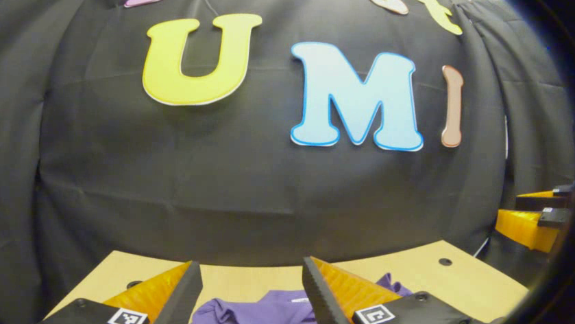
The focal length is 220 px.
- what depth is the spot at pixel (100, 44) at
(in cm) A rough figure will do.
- Approx. 43 centimetres
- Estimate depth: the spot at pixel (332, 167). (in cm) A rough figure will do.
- Approx. 51 centimetres
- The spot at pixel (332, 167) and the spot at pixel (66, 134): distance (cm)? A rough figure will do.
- Approx. 81 centimetres
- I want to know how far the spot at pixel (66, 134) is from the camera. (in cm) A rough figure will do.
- Approx. 42 centimetres
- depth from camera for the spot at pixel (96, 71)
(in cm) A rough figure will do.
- Approx. 43 centimetres
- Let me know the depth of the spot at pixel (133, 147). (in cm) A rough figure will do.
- Approx. 46 centimetres
